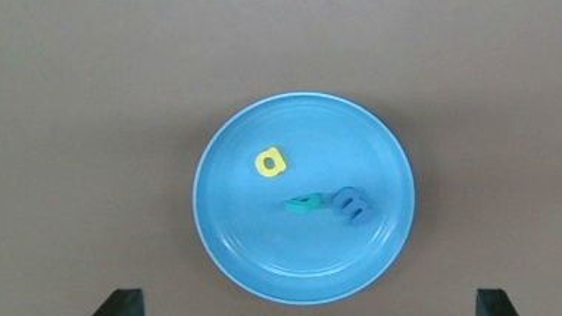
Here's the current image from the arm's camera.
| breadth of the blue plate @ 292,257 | 19.7 cm. |
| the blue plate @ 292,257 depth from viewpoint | 53.3 cm. |
